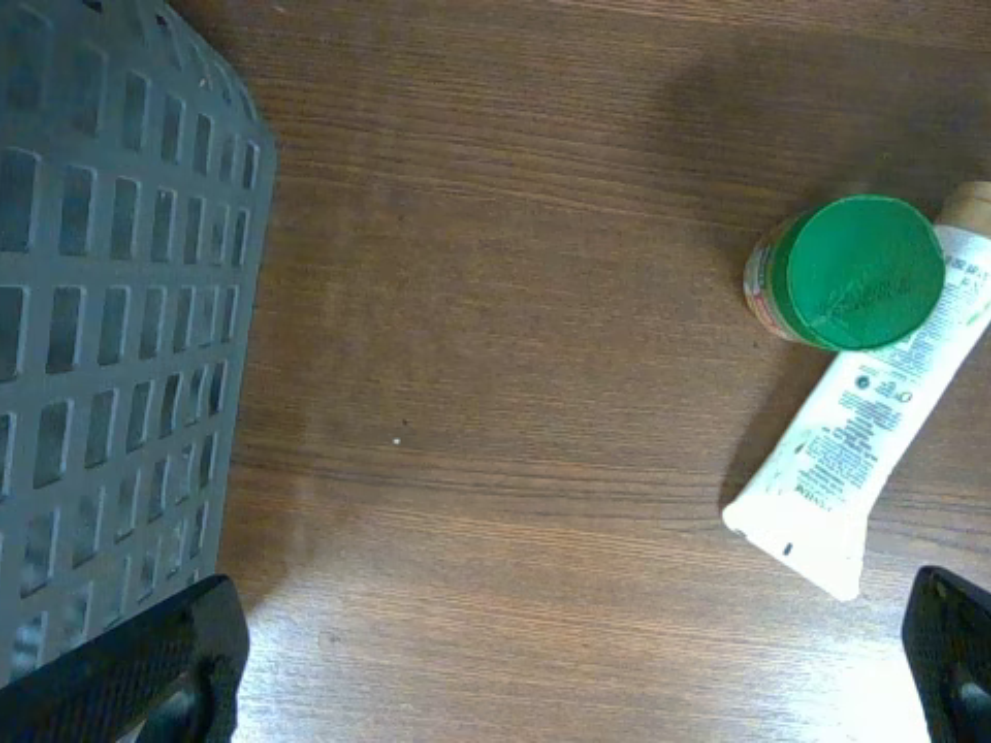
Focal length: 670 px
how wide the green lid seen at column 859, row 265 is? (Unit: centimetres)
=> 6.9
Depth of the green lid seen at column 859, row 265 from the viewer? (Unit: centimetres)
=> 27.6
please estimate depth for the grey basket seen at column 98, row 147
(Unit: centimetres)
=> 20.3
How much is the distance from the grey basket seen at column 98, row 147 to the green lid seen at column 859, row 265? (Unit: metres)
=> 0.274
